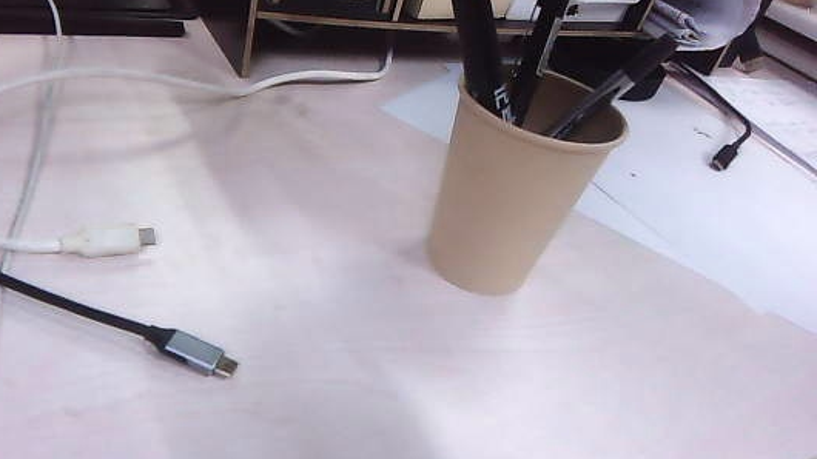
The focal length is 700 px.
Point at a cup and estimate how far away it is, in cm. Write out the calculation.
Pixel: (514, 182)
Opposite edges: (433, 266), (566, 78)
Size in pixels = sqrt((566 - 433)^2 + (266 - 78)^2) = 230 px
Physical size ≈ 11.0 cm
Depth = focal length * physical size / size in pixels = 700 * 11.0 / 230 = 33.5 cm
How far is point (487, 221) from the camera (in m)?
0.33
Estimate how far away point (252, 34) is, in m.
0.45
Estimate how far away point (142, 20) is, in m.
0.49
